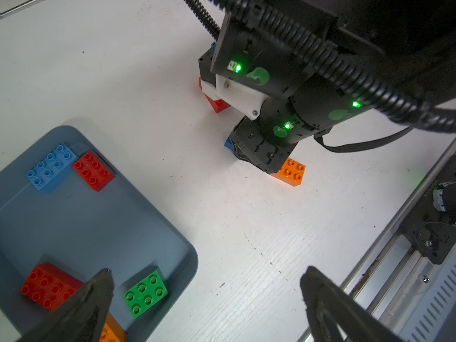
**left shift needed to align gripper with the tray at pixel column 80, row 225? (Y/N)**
Y

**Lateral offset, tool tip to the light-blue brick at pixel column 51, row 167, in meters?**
0.227 m to the left.

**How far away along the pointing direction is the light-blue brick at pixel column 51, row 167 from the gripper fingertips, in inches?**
It's 7.3 in.

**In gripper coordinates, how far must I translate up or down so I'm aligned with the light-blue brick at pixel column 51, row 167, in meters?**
It's 0.035 m down in the gripper's frame.

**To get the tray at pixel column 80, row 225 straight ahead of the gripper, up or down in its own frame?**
Move down.

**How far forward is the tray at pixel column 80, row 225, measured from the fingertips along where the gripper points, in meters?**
Roughly 0.150 m ahead of the tips.

